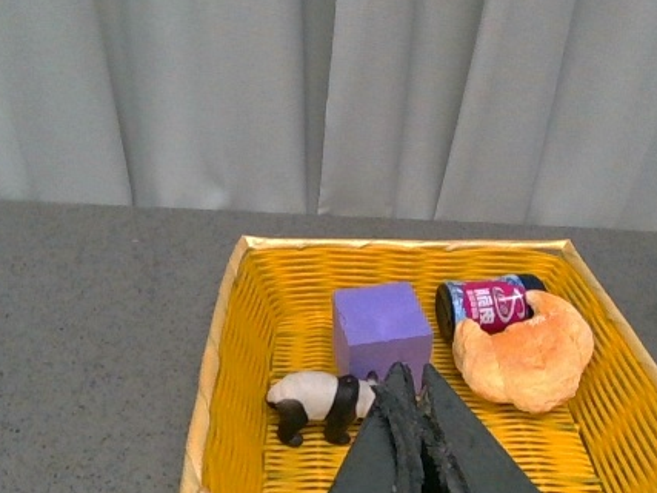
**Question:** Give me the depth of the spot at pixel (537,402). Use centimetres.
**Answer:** about 39.9 cm

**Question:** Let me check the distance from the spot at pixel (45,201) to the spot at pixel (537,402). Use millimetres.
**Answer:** about 530 mm

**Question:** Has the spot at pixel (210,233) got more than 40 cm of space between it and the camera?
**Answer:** yes

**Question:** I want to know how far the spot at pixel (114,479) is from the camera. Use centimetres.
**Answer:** about 37.7 cm

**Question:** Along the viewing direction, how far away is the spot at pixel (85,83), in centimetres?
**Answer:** about 58.0 cm

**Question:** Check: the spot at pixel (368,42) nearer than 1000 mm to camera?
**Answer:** yes

